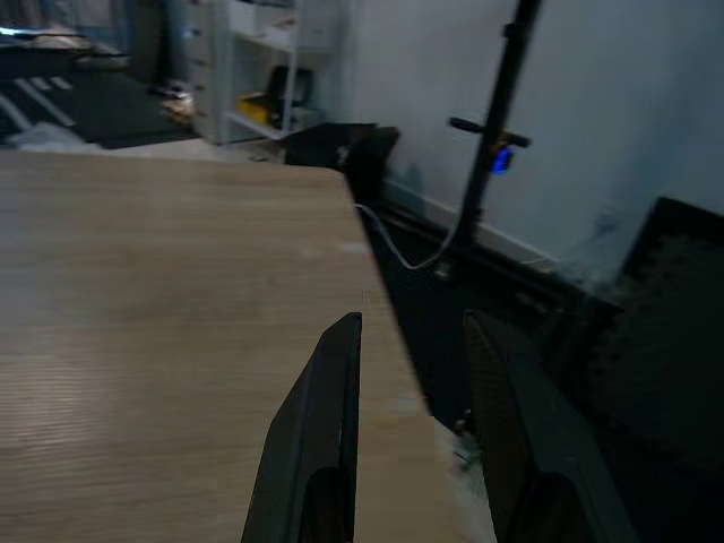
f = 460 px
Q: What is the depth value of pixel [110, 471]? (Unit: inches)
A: Approximately 8.7 in.
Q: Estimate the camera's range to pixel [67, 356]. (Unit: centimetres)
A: Approximately 27.4 cm.
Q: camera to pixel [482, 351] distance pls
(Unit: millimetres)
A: Approximately 92 mm.
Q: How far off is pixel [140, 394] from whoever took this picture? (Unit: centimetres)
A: Approximately 25.9 cm.
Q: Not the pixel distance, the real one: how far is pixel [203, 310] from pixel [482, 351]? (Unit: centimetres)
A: Approximately 26.9 cm.
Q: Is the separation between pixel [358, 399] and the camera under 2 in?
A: No.
